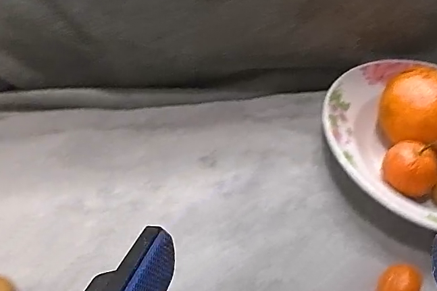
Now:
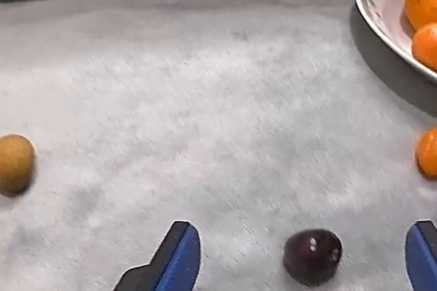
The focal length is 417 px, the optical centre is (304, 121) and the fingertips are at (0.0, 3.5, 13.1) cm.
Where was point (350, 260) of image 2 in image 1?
out of view
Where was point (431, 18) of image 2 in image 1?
[402, 135]
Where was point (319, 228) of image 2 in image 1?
out of view
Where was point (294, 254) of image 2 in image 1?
out of view
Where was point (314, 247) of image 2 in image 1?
out of view
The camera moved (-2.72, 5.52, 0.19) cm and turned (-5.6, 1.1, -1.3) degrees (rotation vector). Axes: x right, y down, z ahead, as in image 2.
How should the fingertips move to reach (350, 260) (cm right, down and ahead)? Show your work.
Match in image 1: out of view, so can't triangulate
Depth ≈ 17.4 cm
Right of the camera ≈ 2.0 cm
Down from the camera ≈ 6.1 cm
From the fingertips = (right, down, depth) - fingertips = (2.0, 6.1, 17.4) - (0.0, 3.5, 13.1) = (2.0, 2.6, 4.3) cm
Would closing now pinch that exact spot? no
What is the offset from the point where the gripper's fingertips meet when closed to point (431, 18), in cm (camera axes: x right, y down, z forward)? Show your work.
Match in image 1: (402, 135)
Lens distortion: too large to triangulate
Depth ≈ 27.8 cm
Right of the camera ≈ 9.0 cm
Down from the camera ≈ -7.3 cm
From the fingertips = (right, down, depth) - fingertips = (9.0, -7.3, 27.8) - (0.0, 3.5, 13.1) = (9.0, -10.8, 14.7) cm
Would closing now pinch that exact spot? no
